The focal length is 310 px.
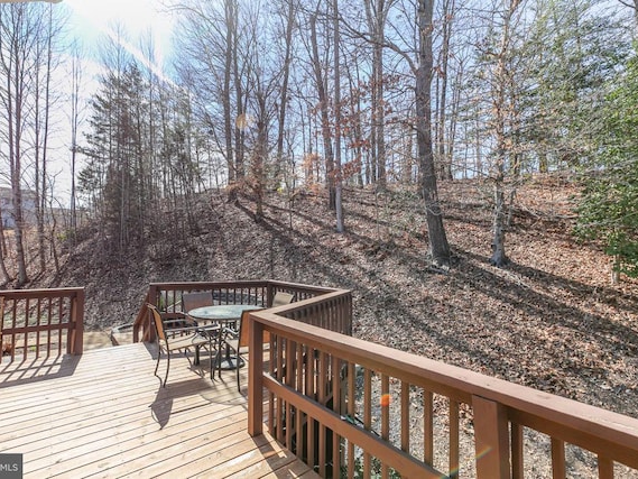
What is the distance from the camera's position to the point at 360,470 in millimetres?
3301

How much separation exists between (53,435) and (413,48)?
904 centimetres

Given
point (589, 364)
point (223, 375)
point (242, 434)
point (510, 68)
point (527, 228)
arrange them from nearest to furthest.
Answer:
point (242, 434)
point (223, 375)
point (589, 364)
point (510, 68)
point (527, 228)

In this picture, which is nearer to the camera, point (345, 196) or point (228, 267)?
point (228, 267)

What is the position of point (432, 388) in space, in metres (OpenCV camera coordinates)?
(0.52, 0.69, 1.48)

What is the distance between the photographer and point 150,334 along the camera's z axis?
4894mm

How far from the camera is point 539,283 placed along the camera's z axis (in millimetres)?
6588

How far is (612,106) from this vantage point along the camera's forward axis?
6.01 metres

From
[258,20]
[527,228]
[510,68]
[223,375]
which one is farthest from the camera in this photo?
[258,20]

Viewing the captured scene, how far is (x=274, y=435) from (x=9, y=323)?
11.4 m

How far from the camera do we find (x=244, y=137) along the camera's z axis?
41.5 feet

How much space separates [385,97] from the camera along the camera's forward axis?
7433 mm

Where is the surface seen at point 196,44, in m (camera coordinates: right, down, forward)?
(-5.41, -8.59, 13.49)

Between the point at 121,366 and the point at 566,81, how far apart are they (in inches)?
356

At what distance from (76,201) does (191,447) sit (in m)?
16.7

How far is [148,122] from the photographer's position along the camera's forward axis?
1407cm

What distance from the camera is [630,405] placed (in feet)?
13.7

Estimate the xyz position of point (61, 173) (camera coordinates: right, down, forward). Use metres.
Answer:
(-11.20, -2.86, 12.98)

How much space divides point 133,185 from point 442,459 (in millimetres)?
15079

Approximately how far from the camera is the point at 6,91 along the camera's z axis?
10.7 m

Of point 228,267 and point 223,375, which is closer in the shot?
point 223,375

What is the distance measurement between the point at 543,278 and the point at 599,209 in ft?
5.45

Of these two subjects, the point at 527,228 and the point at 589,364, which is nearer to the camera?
the point at 589,364
